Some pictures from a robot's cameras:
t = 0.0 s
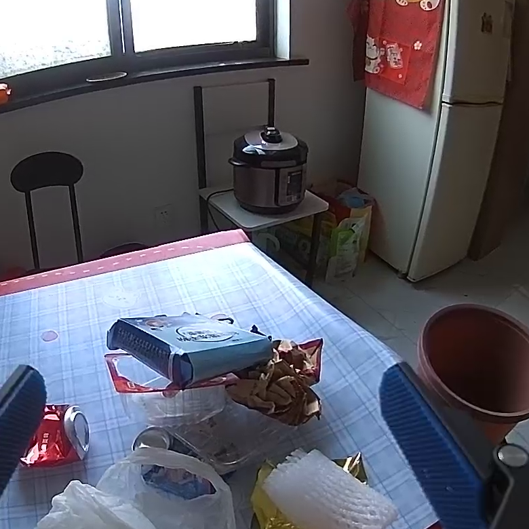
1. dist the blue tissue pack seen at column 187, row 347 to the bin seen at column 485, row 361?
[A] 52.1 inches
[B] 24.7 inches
B
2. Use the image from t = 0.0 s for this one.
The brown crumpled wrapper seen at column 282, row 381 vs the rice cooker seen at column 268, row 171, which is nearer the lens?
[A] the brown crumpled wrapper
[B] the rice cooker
A
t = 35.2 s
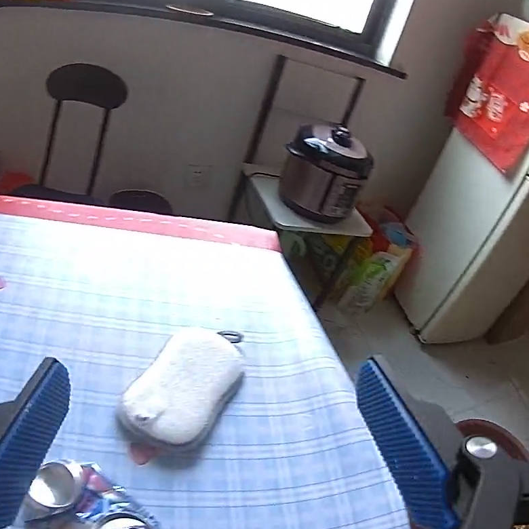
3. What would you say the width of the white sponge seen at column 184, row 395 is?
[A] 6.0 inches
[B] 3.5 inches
B
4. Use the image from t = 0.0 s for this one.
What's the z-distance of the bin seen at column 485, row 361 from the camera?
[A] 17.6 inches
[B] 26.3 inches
B
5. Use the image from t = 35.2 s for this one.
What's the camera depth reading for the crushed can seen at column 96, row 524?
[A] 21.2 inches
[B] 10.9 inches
B
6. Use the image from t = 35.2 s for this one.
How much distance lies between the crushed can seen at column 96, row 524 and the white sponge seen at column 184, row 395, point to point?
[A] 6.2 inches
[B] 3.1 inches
A
